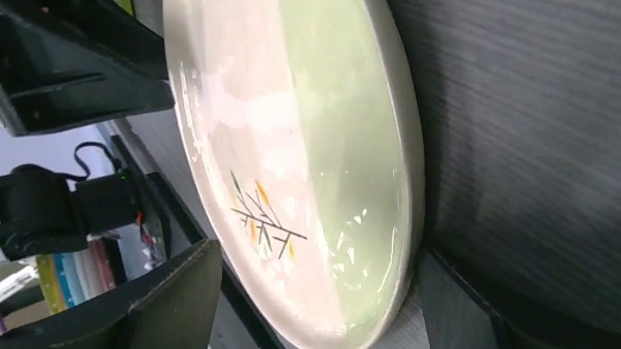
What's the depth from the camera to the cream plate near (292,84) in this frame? 7.0 inches
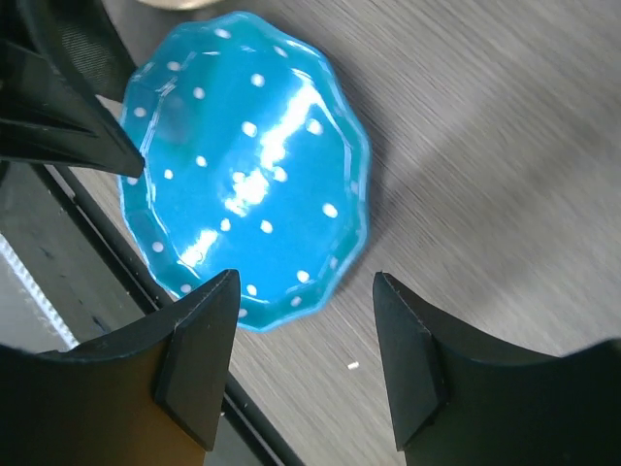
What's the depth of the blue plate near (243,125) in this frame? 9.5 inches
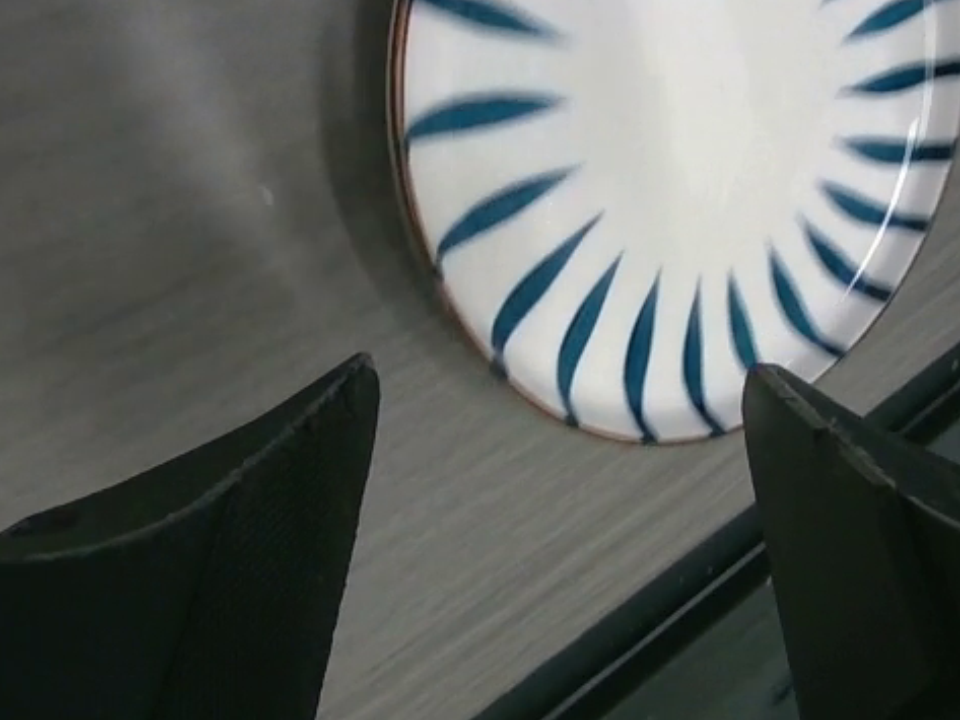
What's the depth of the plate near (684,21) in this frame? 8.7 inches
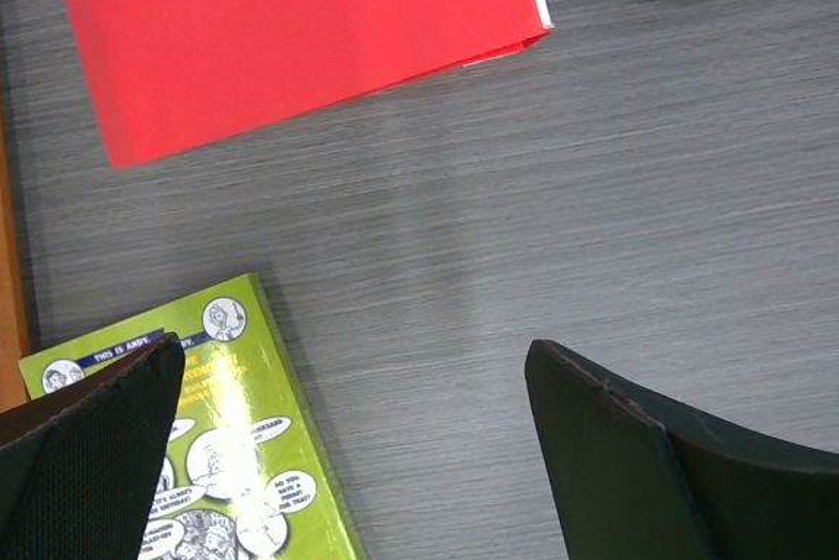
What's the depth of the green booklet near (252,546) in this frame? 11.6 inches
